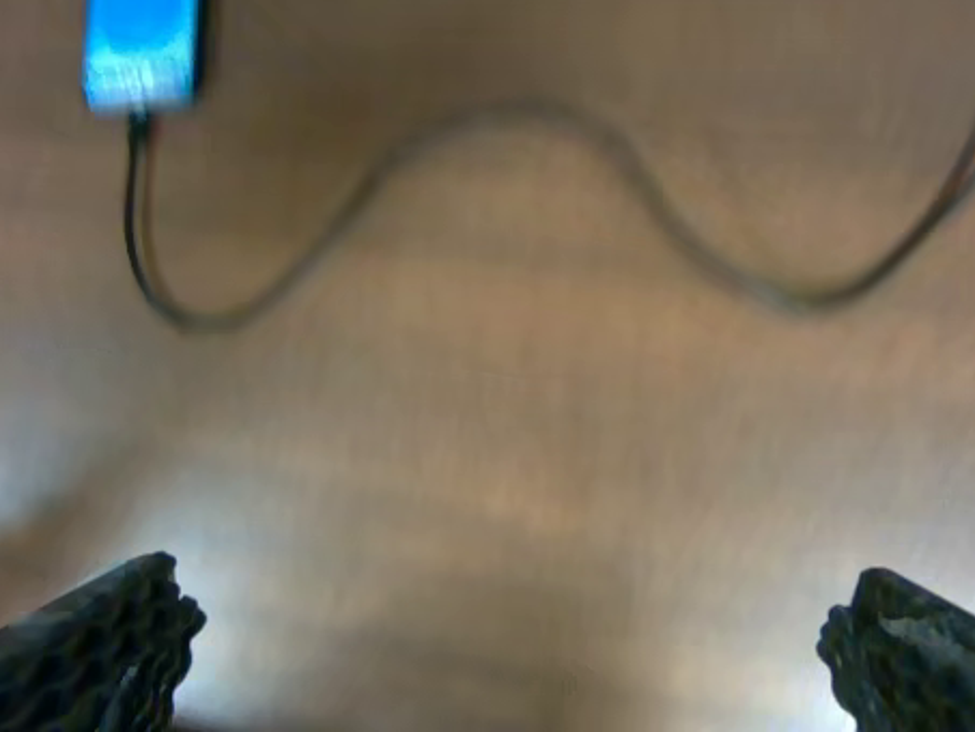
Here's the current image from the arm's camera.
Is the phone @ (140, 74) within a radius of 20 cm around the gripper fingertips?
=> no
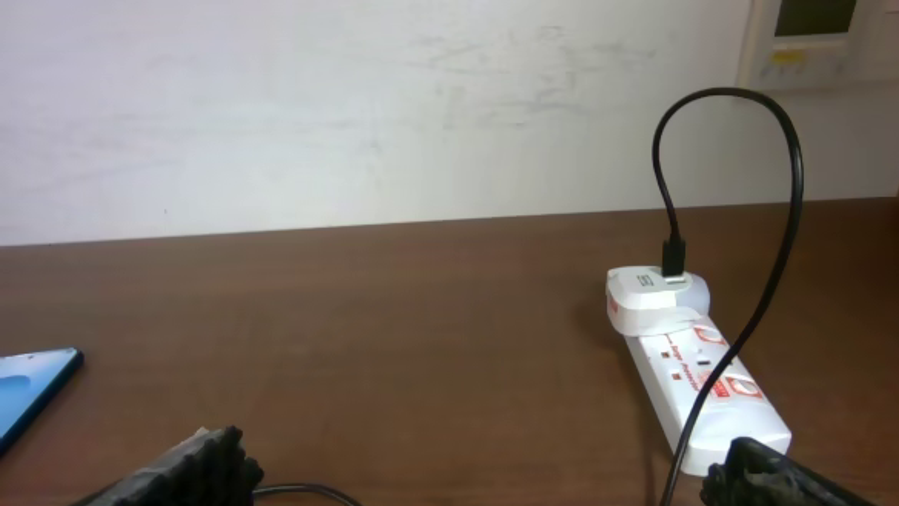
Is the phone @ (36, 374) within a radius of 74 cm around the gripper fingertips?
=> yes
